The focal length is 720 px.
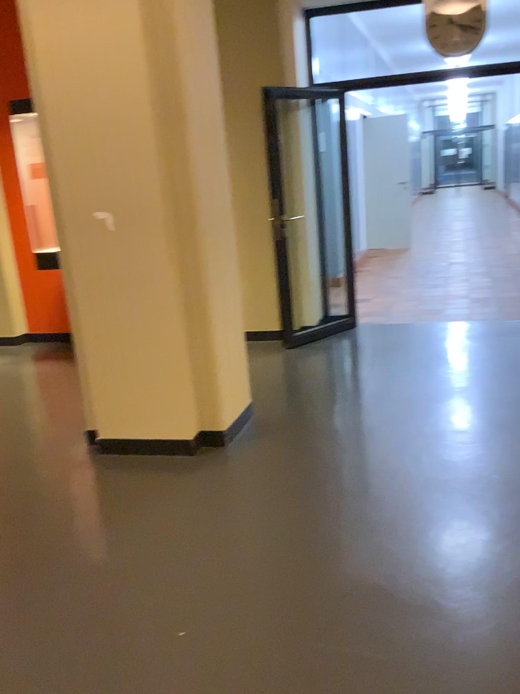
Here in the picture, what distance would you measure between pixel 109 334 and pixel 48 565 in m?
1.32

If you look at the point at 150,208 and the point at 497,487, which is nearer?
the point at 497,487

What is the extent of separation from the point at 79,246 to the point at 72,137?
1.72ft

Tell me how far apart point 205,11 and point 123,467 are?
2.33m

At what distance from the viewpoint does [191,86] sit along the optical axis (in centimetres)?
362

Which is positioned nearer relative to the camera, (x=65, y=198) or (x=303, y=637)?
(x=303, y=637)

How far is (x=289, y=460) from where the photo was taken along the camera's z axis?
11.9 ft

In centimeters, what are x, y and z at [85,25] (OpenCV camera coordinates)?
(-80, -147, 339)

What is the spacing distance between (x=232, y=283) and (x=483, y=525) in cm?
188

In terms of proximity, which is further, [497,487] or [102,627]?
[497,487]

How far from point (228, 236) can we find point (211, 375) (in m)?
0.75

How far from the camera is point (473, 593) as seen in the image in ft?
7.80

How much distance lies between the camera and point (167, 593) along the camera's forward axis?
255cm

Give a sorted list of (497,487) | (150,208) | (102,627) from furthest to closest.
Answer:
(150,208) → (497,487) → (102,627)

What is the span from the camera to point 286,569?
2640mm

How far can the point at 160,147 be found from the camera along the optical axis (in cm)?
353

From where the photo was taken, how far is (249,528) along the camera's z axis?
9.77ft

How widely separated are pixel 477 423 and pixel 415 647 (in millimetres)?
1958

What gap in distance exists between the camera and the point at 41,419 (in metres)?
4.67

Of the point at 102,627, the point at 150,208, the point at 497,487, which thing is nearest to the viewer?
the point at 102,627

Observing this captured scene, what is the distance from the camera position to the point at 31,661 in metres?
2.26

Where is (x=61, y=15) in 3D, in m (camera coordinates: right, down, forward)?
(-0.91, -1.52, 3.40)

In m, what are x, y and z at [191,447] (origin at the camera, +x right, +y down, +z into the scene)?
(-0.37, 0.54, 3.89)
